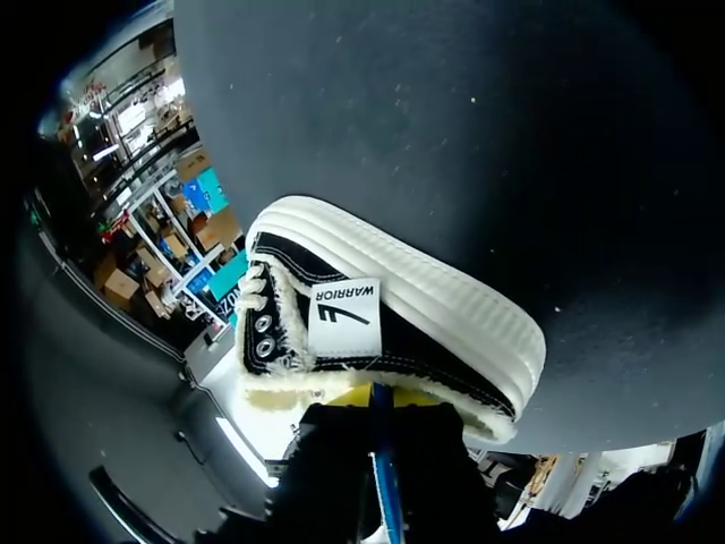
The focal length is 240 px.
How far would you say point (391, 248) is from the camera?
0.411ft

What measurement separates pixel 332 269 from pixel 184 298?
326.7cm

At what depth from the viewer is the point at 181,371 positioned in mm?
2726

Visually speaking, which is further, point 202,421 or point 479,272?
point 202,421

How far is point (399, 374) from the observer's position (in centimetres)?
9.3

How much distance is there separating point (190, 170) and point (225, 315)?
112.9cm

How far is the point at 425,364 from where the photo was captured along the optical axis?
0.307 ft

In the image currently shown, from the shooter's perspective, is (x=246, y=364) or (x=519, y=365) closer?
(x=519, y=365)

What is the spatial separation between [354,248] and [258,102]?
129 mm

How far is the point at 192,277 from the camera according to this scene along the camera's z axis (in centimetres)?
216.2

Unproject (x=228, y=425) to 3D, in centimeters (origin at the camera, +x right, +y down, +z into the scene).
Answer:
(-211.4, 192.9, 246.7)

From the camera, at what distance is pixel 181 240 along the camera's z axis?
5.870ft

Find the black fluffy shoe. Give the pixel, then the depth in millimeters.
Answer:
(386, 329), 105 millimeters

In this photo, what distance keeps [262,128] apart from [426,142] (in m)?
0.14

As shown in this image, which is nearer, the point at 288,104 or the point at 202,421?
the point at 288,104

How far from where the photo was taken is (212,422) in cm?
253.0

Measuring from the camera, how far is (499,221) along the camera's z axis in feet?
0.25

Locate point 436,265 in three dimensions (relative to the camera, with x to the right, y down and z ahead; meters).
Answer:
(0.028, -0.011, 0.112)
